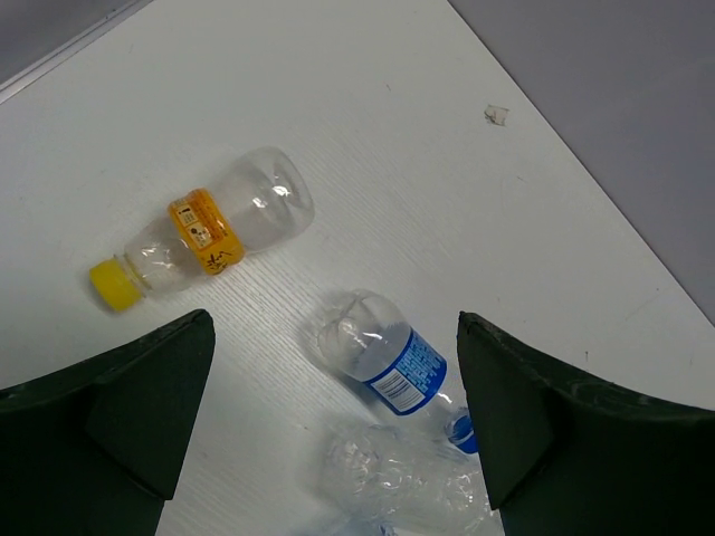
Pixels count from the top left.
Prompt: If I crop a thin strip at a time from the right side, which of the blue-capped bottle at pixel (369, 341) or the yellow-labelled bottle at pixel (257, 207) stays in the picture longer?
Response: the yellow-labelled bottle

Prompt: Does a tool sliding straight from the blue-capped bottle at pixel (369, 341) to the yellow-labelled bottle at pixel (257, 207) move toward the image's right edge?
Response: no

